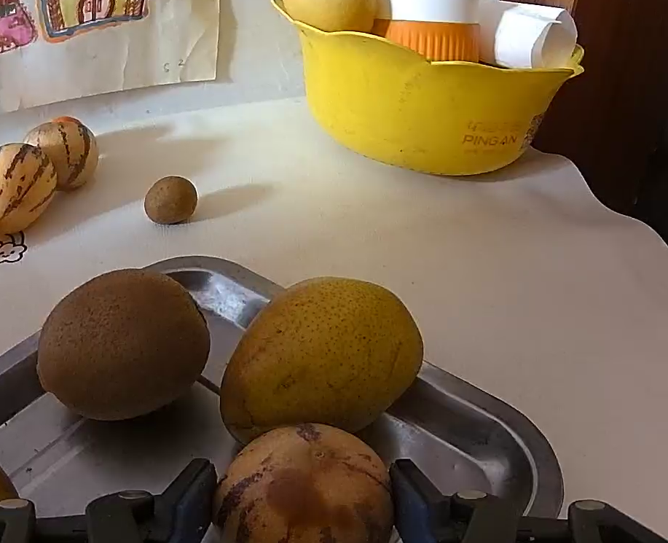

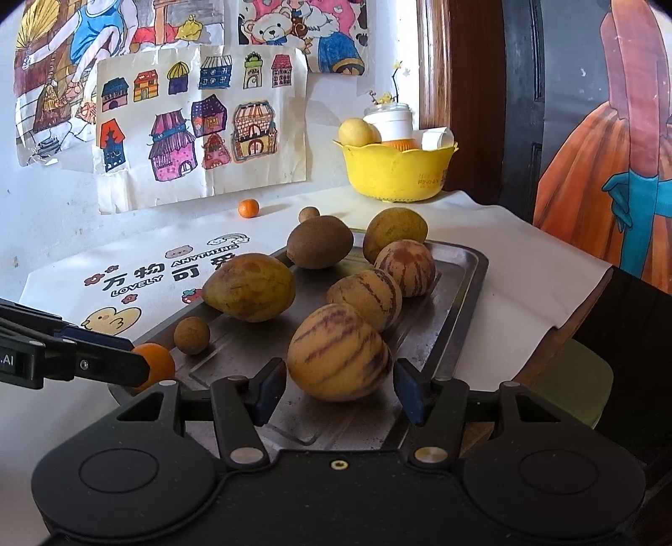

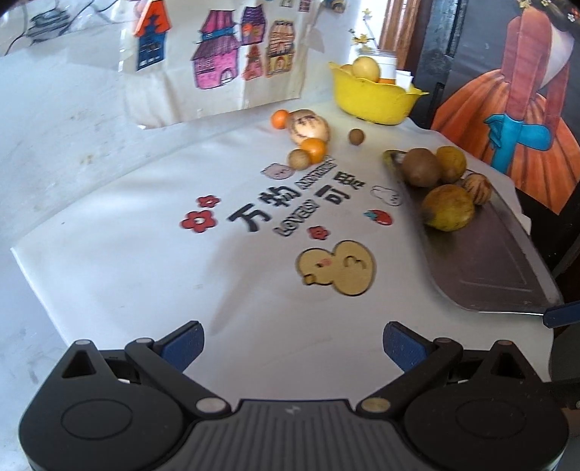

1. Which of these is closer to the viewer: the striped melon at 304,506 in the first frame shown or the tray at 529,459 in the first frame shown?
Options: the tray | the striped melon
the striped melon
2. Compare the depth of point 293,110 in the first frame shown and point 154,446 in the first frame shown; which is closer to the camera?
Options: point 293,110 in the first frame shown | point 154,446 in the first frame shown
point 154,446 in the first frame shown
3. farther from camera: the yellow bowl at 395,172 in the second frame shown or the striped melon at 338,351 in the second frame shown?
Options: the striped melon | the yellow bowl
the yellow bowl
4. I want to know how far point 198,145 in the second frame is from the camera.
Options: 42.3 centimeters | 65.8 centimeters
42.3 centimeters
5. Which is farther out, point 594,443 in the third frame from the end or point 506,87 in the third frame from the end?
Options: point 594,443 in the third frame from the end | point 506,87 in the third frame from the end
point 506,87 in the third frame from the end
